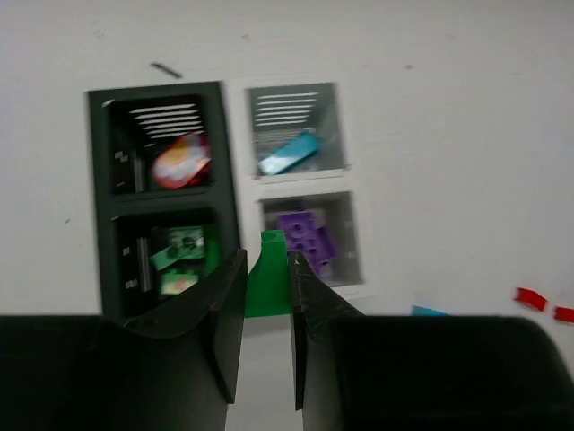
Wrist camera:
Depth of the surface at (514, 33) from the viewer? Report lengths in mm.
459 millimeters.
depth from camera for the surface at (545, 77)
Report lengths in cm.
45.6 centimeters.
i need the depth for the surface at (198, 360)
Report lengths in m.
0.073 meters.
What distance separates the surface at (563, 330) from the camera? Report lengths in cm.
42.0 centimeters.
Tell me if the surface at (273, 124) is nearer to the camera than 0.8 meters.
Yep.
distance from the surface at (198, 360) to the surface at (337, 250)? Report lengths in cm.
25.8 centimeters.
